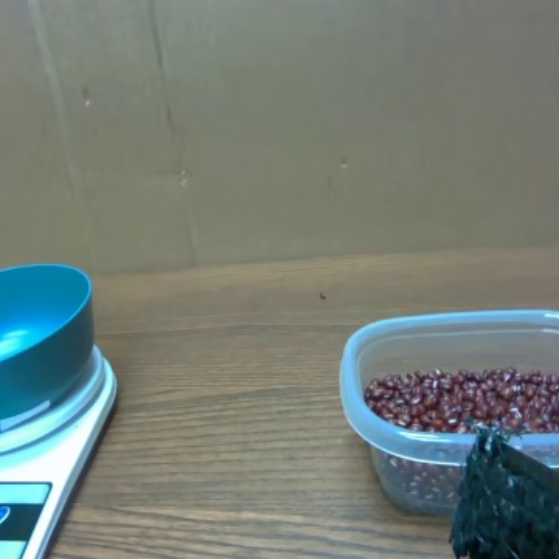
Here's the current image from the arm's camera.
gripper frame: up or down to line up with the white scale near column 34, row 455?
It's down.
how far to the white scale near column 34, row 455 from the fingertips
I estimate 0.292 metres.
